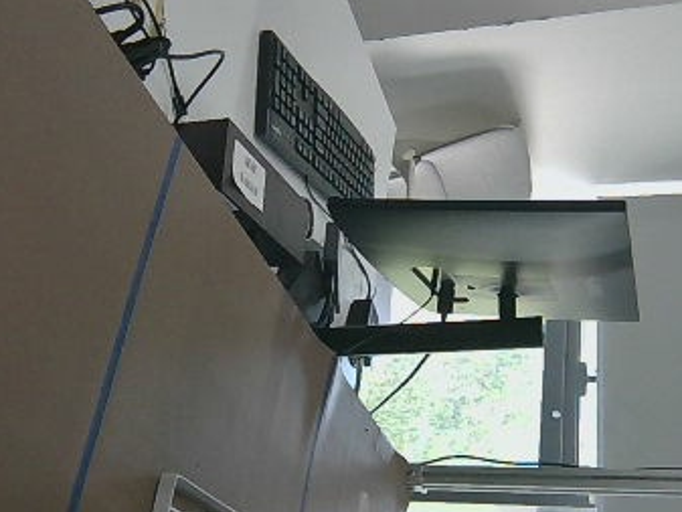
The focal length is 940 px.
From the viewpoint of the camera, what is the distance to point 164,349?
75.2cm

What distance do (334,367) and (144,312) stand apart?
1.369 feet

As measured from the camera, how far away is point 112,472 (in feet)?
2.208

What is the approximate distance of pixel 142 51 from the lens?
0.829m

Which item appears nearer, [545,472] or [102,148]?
[102,148]

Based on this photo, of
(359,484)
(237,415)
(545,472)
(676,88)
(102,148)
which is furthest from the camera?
(676,88)

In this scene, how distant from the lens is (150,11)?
3.158 feet

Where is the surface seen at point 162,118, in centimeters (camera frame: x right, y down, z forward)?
(-14.3, -11.0, 77.2)

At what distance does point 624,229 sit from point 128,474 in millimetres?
575

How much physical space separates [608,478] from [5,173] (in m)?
0.992

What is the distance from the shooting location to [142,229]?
0.734 m

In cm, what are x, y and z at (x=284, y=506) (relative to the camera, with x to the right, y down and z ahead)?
(-5.9, 26.1, 96.2)

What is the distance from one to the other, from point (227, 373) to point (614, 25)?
1.725 meters

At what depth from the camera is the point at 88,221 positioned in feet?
2.182

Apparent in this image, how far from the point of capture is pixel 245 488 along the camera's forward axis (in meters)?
0.877

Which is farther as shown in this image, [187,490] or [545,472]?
[545,472]

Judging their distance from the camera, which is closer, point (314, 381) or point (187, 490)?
point (187, 490)

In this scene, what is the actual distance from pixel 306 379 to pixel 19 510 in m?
0.488

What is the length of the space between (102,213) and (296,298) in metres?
0.533

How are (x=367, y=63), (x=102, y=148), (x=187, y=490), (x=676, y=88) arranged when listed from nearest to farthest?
(x=102, y=148) < (x=187, y=490) < (x=367, y=63) < (x=676, y=88)

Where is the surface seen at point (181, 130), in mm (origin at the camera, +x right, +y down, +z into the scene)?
(-164, -128, 984)

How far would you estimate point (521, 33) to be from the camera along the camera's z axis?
7.654 feet

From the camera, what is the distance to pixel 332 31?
58.86 inches
